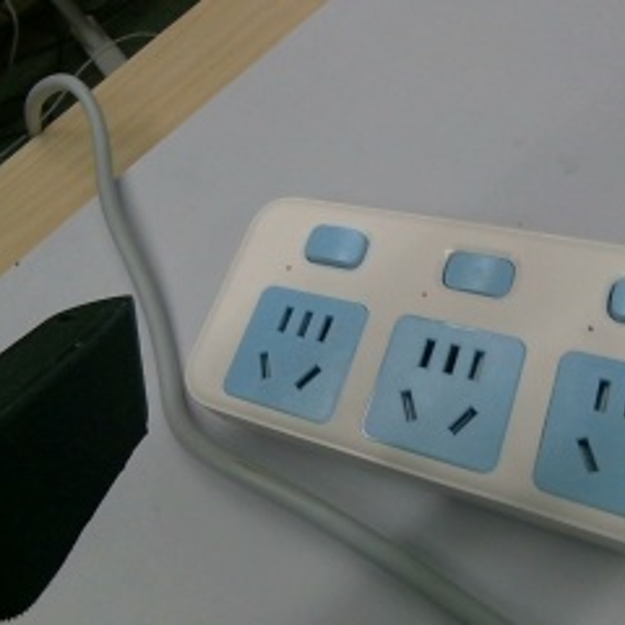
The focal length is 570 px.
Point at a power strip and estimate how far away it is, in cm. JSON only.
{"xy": [444, 345], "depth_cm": 14.3}
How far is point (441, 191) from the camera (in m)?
0.199
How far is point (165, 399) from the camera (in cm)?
18.3
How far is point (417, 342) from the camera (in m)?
0.146
